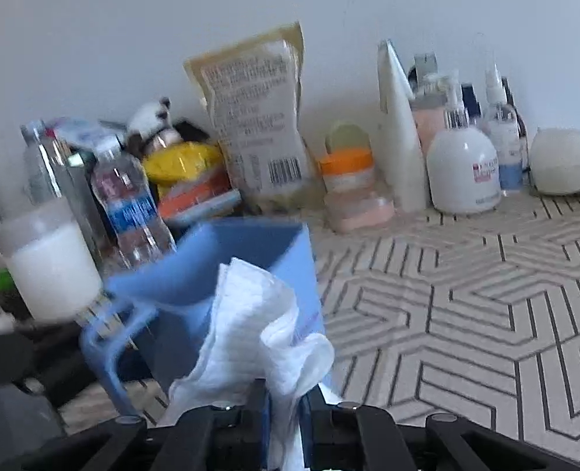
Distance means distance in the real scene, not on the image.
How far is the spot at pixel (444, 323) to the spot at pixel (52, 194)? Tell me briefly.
Somewhere around 40.8 cm.

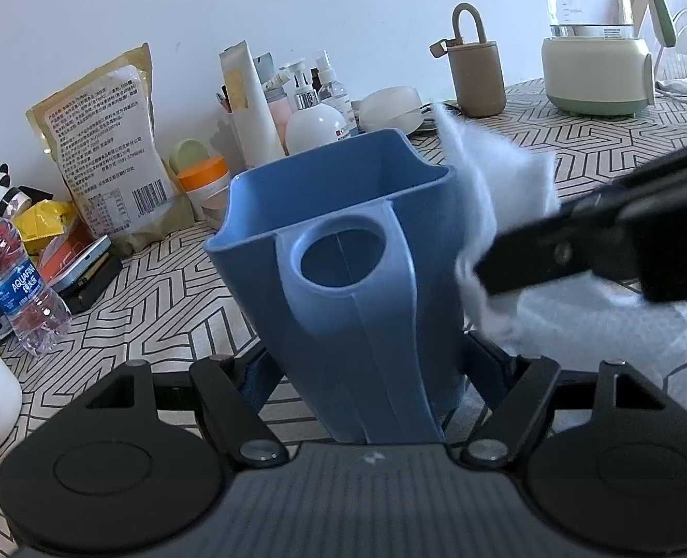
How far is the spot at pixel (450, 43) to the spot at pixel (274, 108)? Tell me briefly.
Somewhere around 25.9 cm.

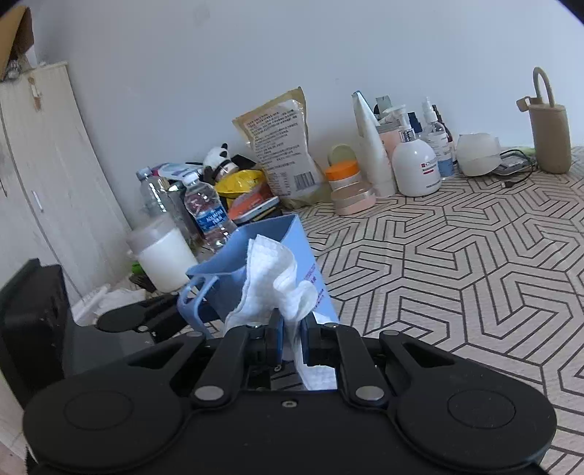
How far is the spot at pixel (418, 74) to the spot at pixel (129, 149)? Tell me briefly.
Somewhere around 81.3 cm.

